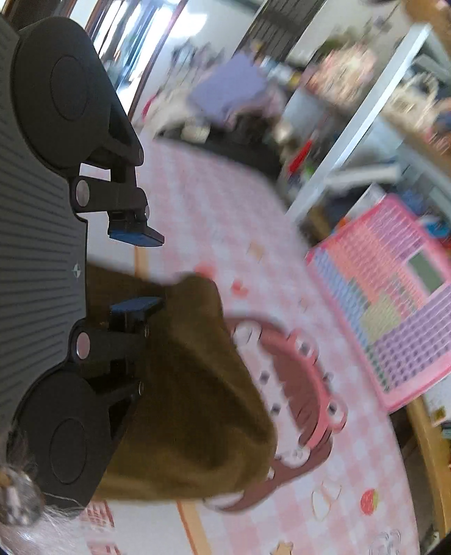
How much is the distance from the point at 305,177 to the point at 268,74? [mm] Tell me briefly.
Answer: roughly 620 mm
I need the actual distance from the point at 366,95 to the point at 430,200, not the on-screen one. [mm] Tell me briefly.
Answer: Somewhere around 278 mm.
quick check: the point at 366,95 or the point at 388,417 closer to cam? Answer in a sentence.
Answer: The point at 388,417 is closer.
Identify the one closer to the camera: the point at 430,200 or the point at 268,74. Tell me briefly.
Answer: The point at 430,200, it seems.
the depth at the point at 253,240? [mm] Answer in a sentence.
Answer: I'd say 431 mm.
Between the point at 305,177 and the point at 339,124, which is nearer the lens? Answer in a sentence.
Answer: The point at 305,177 is closest.
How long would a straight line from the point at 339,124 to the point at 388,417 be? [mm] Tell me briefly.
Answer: ~918 mm
